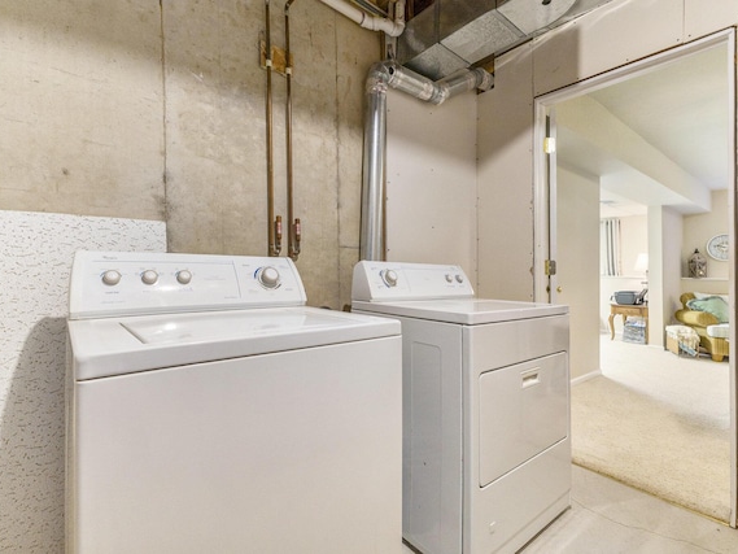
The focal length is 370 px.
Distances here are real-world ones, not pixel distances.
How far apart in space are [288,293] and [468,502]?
935 millimetres

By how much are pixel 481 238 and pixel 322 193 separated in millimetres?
1168

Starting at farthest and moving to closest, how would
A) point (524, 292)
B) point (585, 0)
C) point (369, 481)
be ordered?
point (524, 292) > point (585, 0) > point (369, 481)

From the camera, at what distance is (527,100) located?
2.19 metres

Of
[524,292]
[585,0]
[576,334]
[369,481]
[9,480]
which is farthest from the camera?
[576,334]

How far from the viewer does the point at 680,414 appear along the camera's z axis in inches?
108

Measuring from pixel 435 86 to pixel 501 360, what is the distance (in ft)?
5.22

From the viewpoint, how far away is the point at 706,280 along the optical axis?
18.1 ft

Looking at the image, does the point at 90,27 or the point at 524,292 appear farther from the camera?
the point at 524,292

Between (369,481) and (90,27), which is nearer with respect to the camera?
(369,481)

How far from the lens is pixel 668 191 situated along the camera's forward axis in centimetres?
448

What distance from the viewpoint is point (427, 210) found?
7.40 feet

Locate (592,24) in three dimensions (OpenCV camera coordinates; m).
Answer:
(1.14, -1.29, 1.88)

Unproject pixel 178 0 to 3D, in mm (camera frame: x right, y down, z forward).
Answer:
(-744, -1081, 1490)

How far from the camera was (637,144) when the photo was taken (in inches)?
145

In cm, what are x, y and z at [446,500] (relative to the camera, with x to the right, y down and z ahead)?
(27, 76, 126)

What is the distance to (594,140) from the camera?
2959 mm

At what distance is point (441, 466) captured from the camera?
4.19ft

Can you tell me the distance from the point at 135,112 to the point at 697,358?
243 inches

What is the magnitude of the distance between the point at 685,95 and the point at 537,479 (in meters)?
3.12

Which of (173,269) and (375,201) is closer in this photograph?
(173,269)

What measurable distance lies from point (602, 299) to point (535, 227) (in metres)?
5.99

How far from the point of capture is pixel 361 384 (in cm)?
90
